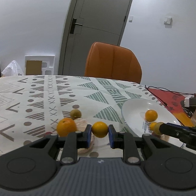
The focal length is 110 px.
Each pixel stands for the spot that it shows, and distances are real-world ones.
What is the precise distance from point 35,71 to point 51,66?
0.250m

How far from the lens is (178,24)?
2.214 ft

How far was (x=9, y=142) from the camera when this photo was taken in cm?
15.6

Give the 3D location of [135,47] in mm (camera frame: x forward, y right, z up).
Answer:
(1313, 497, 672)

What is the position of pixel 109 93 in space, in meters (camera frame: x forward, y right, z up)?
(0.402, 0.040, 0.015)

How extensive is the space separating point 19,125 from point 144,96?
1.516 ft

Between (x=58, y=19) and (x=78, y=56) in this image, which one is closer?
(x=58, y=19)

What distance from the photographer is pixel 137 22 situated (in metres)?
1.212

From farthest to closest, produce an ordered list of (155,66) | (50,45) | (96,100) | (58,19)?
1. (50,45)
2. (58,19)
3. (155,66)
4. (96,100)

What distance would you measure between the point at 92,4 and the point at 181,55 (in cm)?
132.4

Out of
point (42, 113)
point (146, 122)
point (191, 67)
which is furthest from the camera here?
point (191, 67)

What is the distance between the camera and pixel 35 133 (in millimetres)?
194

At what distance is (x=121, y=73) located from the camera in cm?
84.2

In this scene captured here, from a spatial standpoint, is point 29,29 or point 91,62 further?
point 29,29

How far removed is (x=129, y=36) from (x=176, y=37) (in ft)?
2.647

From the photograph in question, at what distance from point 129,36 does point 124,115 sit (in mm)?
1535

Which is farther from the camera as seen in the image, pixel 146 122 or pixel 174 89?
pixel 174 89

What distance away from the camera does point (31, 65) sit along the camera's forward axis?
1.351 m

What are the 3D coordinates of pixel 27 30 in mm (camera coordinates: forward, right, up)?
(1111, -967, 928)

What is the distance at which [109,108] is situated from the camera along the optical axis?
32.2cm

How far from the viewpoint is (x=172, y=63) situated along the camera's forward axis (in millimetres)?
837

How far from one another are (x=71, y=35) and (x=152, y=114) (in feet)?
4.978

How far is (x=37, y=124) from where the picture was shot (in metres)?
0.213
